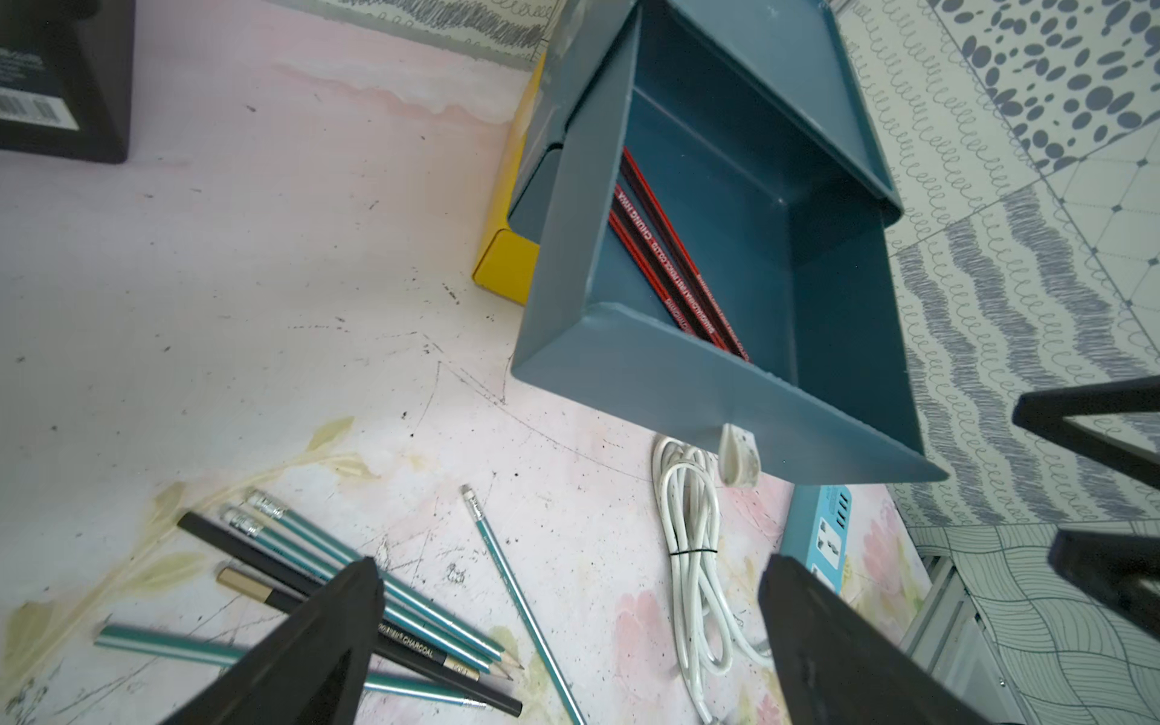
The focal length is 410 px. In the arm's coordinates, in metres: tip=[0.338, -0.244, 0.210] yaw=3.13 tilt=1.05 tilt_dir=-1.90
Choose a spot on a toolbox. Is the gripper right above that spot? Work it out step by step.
Toolbox: pixel (779, 250)
Spot straight below the gripper: (418, 586)
Gap right in the image ≈ 0.182 m
Gap up in the image ≈ 0.193 m
Image right, in the arm's axes = (cos(yaw), sin(yaw)) = (cos(3.13), sin(3.13)) = (-1.000, 0.012)
Image up, in the arm's axes = (-sin(yaw), cos(yaw)) = (-0.012, -1.000)
Move = gap right * image right + gap up * image up = 0.182 * (-1.000, 0.012) + 0.193 * (-0.012, -1.000) = (-0.184, -0.191) m
Target = tip + move = (0.338, -0.244) + (-0.184, -0.191) = (0.154, -0.435) m
Distance to move = sqrt((-0.184)^2 + (-0.191)^2) = 0.265 m
Lined up (within 0.02 m)? 0.265 >= 0.02, so no
